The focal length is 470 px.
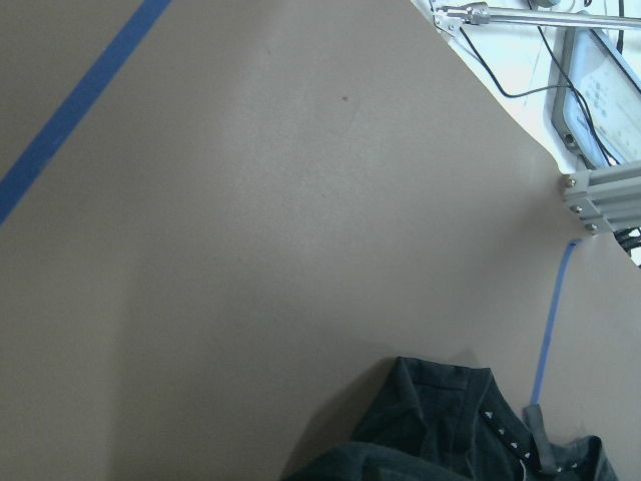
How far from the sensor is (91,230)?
8.52 inches

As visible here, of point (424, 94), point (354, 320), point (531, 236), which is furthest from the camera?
point (531, 236)

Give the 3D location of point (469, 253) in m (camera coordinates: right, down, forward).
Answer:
(0.118, 0.008, 0.370)

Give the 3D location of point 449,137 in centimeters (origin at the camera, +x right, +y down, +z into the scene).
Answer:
(10.2, -8.4, 37.1)

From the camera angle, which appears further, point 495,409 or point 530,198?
point 530,198

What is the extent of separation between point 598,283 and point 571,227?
0.238 feet

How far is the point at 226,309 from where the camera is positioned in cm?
25.0

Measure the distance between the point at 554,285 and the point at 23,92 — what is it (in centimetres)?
43.2

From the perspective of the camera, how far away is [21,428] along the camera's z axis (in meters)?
0.193

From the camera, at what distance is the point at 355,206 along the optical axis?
30.8 cm

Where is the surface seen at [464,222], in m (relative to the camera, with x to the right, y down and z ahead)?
(0.114, -0.016, 0.370)

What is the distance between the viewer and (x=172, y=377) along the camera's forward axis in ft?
0.755

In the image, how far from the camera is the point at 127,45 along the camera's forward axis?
9.22 inches

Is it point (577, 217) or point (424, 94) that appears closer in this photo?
point (424, 94)

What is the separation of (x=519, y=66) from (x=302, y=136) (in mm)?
481

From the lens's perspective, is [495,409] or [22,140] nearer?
[22,140]

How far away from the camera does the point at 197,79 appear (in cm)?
25.4

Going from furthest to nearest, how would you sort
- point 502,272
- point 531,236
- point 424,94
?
point 531,236 → point 502,272 → point 424,94

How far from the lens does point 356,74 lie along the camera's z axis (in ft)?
1.052

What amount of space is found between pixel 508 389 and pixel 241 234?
0.860ft

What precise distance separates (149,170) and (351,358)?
16.2 cm

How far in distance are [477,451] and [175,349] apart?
241 millimetres

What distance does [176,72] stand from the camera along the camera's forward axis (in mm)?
248
